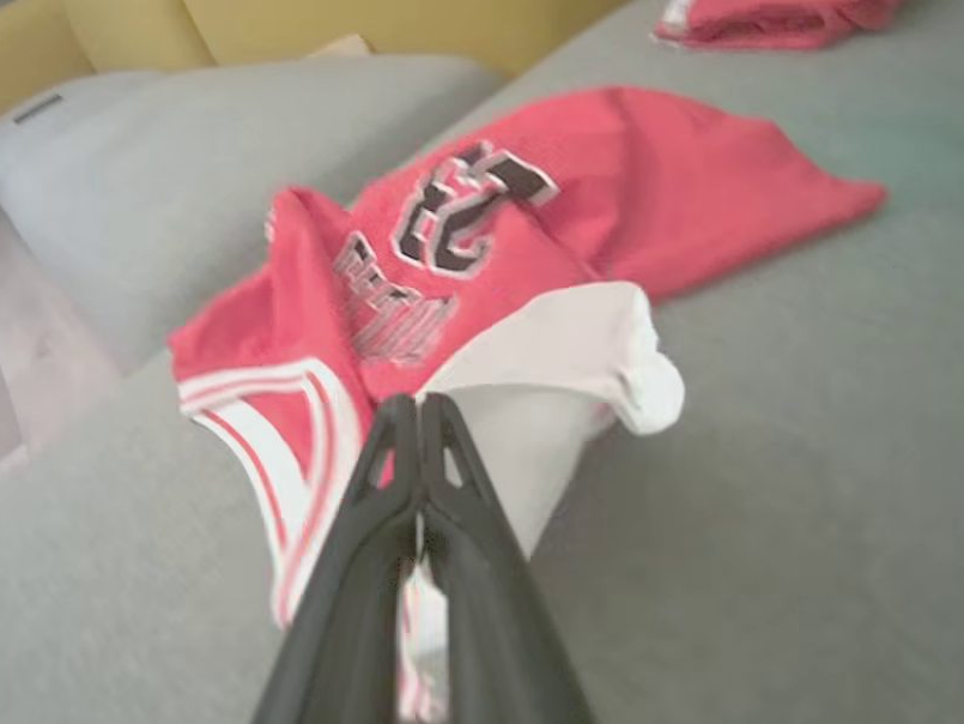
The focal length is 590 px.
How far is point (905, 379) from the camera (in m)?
0.200
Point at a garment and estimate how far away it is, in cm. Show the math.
Pixel: (620, 183)
Edge pixels: (222, 440), (787, 140)
Size in pixels = sqrt((787 - 222)**2 + (440 - 140)**2) = 640 px
Real size ~ 31.9 cm
Depth = focal length * real size / size in pixels = 590 * 31.9 / 640 = 29.4 cm
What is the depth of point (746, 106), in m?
0.347
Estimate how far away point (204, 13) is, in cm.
137.3
